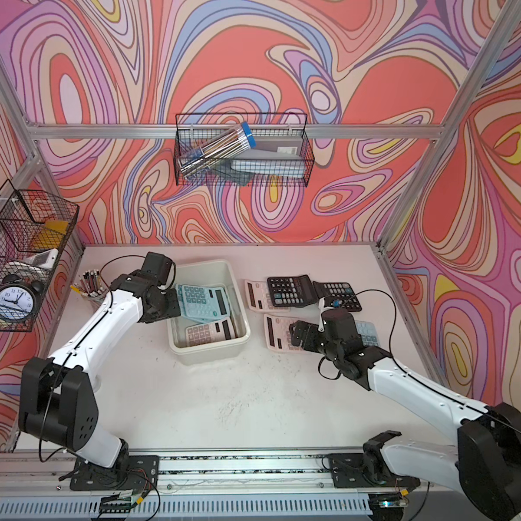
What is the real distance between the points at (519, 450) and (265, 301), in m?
0.673
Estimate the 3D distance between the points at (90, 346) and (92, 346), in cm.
0.4
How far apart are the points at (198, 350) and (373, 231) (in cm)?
86.2
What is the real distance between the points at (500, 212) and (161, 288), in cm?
81.1
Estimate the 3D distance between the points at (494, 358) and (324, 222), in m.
0.642
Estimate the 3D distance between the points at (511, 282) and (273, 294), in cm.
57.8
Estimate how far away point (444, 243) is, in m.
0.932
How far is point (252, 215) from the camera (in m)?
1.172
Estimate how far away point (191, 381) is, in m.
0.913
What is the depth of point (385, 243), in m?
1.239
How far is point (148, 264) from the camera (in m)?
0.683
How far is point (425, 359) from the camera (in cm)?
95.5
